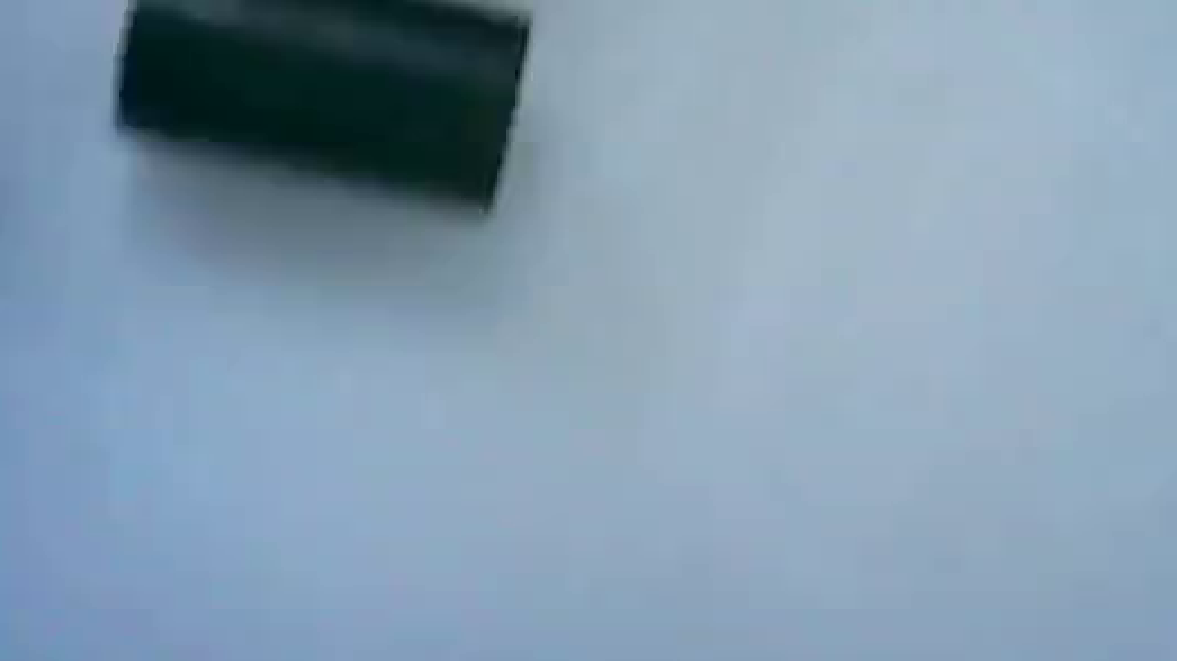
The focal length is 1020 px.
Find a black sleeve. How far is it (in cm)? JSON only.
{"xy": [322, 75], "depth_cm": 11.0}
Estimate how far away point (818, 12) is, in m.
0.147
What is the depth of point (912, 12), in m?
0.150
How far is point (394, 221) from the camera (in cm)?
14.2
